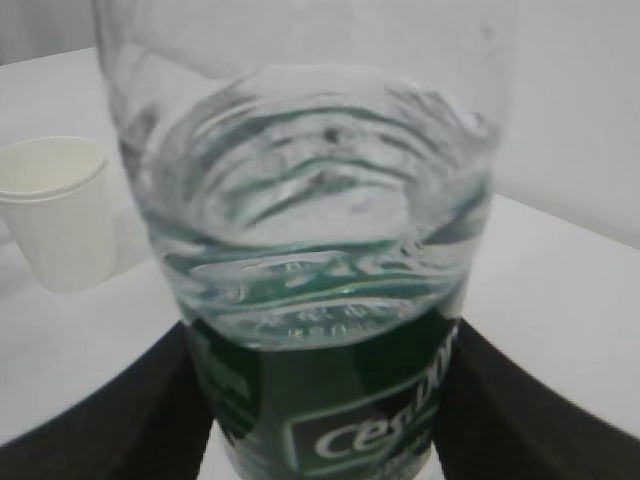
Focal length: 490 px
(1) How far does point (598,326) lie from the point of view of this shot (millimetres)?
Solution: Approx. 324 millimetres.
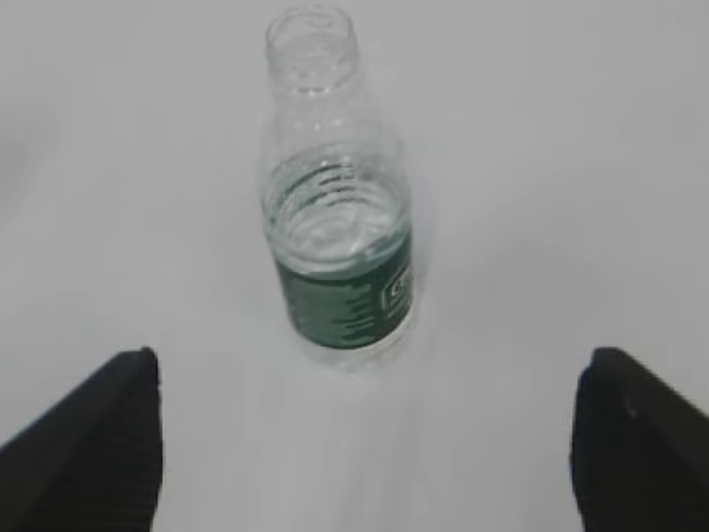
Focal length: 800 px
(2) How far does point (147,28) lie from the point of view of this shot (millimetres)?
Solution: Approx. 538 millimetres.
